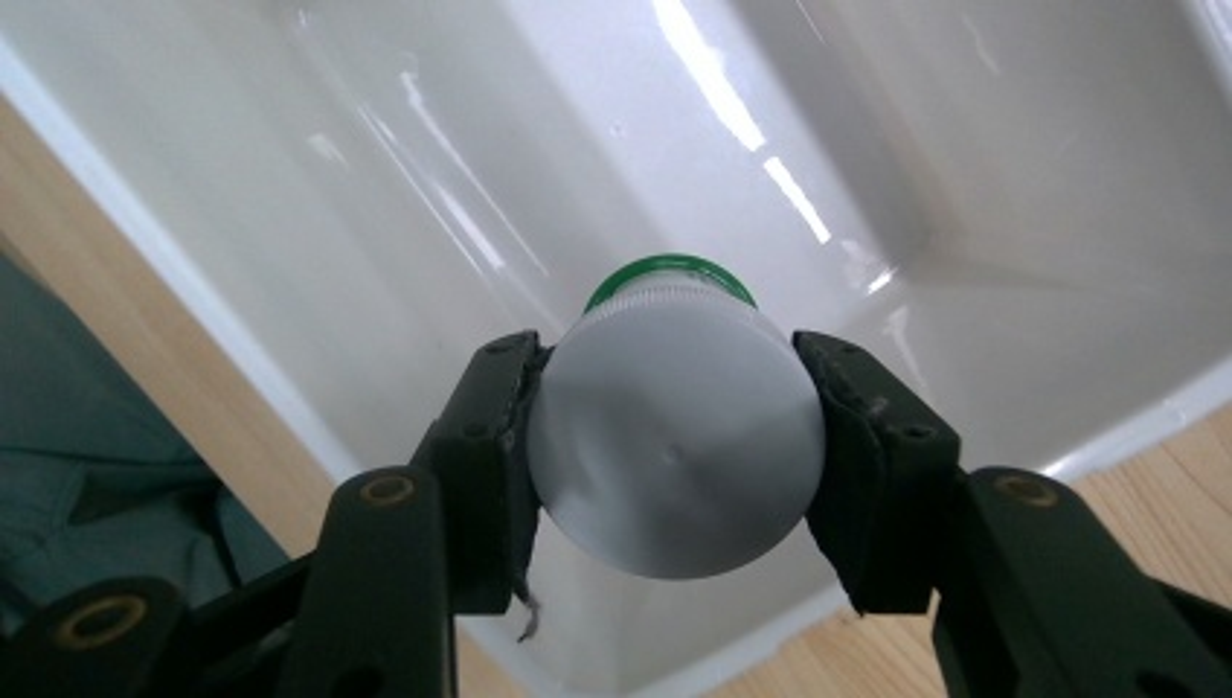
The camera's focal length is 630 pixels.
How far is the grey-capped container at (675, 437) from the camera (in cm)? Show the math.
Physical size ~ 3.9 cm
Edges: (589, 551), (763, 318)
Size in the image = sqrt((763 - 589)**2 + (551 - 318)**2) = 291 px
Distance from the camera = focal length * physical size / size in the image = 630 * 3.9 / 291 = 8.4 cm
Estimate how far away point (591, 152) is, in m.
0.231
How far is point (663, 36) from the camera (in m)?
0.219
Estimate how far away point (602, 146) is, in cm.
23.0
